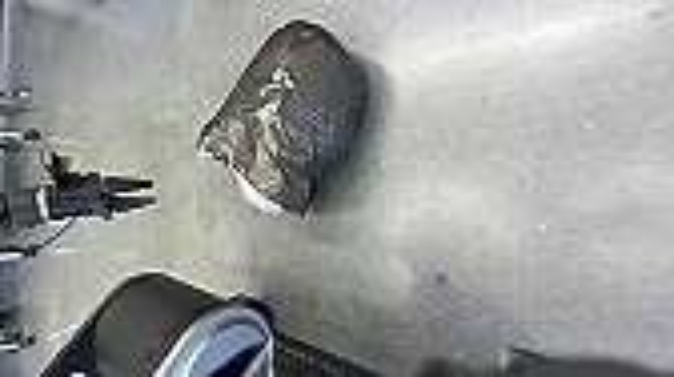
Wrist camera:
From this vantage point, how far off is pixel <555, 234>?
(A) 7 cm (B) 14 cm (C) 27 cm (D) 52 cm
D
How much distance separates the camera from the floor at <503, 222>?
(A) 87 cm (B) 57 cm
B
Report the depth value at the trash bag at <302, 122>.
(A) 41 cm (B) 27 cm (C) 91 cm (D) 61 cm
D
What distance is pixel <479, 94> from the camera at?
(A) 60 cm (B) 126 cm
A
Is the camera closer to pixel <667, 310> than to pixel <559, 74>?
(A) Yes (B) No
A
